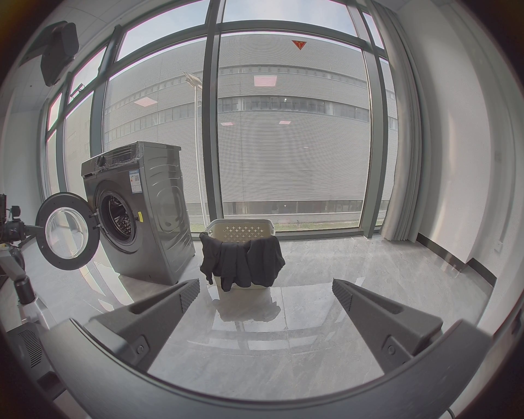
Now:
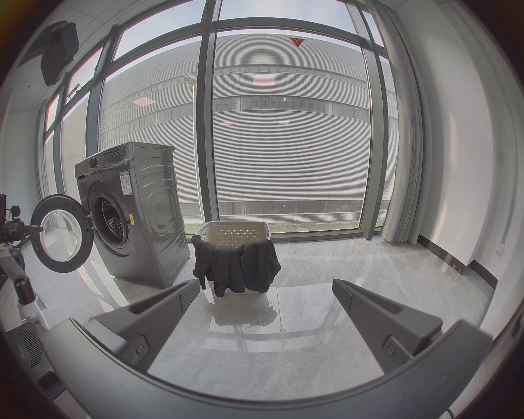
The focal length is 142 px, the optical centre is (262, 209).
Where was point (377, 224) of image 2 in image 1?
[377, 223]
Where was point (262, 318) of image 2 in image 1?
[267, 312]
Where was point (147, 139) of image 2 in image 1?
[152, 140]
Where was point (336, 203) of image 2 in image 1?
[336, 202]
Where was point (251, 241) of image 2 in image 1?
[256, 237]
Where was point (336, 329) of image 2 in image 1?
[337, 326]
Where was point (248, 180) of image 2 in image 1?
[251, 179]
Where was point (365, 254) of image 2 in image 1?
[365, 252]
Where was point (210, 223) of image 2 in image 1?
[216, 221]
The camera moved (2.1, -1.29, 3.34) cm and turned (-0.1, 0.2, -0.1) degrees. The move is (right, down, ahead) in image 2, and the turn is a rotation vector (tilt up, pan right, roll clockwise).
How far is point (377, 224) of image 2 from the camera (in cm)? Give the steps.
Match in image 1: (377, 223)
Lens distortion: too large to triangulate
Depth ≈ 126.3 cm
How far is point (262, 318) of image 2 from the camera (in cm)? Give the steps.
Match in image 1: (267, 312)
Lens distortion: too large to triangulate
Depth ≈ 57.8 cm
